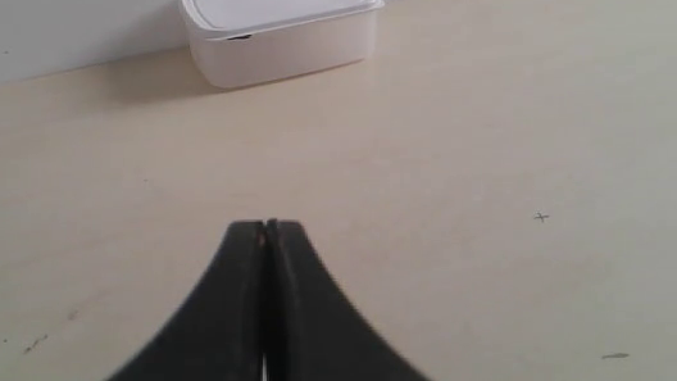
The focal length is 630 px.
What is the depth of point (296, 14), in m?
0.573
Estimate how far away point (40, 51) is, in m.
0.646
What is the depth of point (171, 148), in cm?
51.5
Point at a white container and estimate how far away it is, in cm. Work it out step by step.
Pixel: (280, 25)
Edge pixels: (188, 45), (384, 2)
Apparent size = sqrt((384 - 188)^2 + (45 - 2)^2) = 201 px
Physical size: about 19.0 cm
Depth = focal length * physical size / apparent size = 630 * 19.0 / 201 = 59.6 cm
